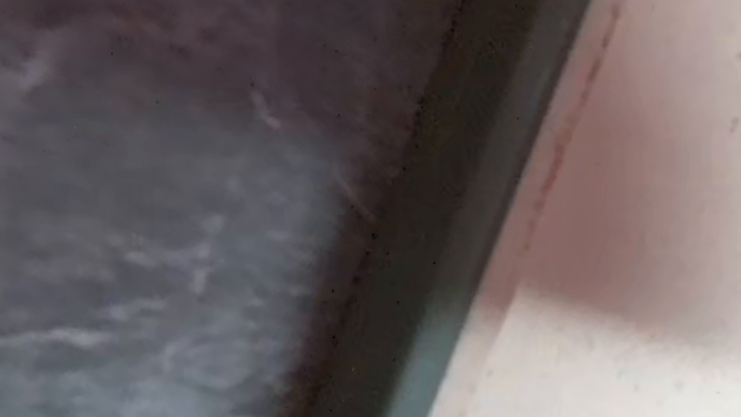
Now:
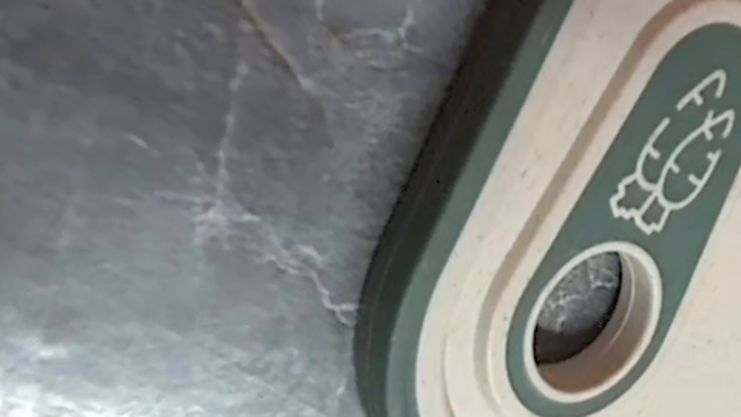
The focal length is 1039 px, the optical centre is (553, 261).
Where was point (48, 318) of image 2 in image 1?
out of view
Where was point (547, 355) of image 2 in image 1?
out of view
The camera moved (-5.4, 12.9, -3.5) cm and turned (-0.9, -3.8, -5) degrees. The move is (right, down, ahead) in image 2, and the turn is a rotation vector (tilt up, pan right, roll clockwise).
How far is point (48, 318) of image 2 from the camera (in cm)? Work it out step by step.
In image 1: out of view, so can't triangulate
Depth by eye: about 12.7 cm
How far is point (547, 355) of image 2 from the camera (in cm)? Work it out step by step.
In image 1: out of view, so can't triangulate
Depth by eye: about 16.7 cm
